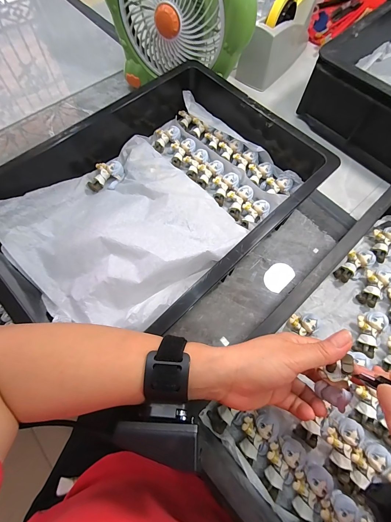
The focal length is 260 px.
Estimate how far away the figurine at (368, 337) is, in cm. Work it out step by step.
Endpoints: (377, 311), (359, 352)
True size: about 6.1 cm
Apparent size = sqrt((377 - 359)^2 + (352 - 311)^2) = 45 px
Depth = focal length * true size / apparent size = 260 * 6.1 / 45 = 35.2 cm
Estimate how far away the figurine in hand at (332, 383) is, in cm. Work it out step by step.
Endpoints: (343, 356), (343, 412)
True size: about 5.2 cm
Apparent size = 412 - 356 = 56 px
Depth = focal length * true size / apparent size = 260 * 5.2 / 56 = 24.1 cm
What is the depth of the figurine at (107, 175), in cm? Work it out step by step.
Endpoints: (86, 184), (122, 165)
True size: about 6.8 cm
Apparent size = sqrt((122 - 86)^2 + (184 - 165)^2) = 41 px
Depth = focal length * true size / apparent size = 260 * 6.8 / 41 = 43.1 cm
